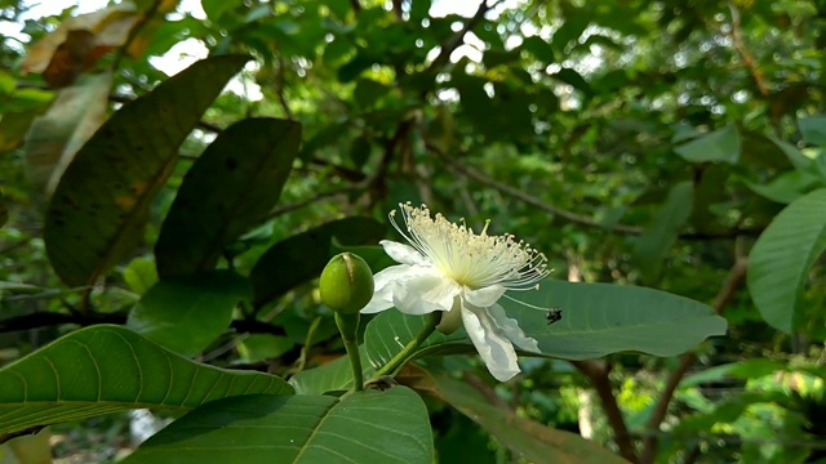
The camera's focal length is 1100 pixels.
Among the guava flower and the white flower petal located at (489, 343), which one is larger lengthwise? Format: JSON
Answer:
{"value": "guava flower"}
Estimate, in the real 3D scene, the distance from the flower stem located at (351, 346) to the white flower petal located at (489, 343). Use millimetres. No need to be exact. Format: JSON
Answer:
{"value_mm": 31}
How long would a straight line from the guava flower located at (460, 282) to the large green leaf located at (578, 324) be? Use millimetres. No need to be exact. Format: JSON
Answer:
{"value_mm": 30}
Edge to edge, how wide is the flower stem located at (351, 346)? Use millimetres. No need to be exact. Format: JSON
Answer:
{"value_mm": 3}
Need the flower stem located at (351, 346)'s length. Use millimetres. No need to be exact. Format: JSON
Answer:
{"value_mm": 16}
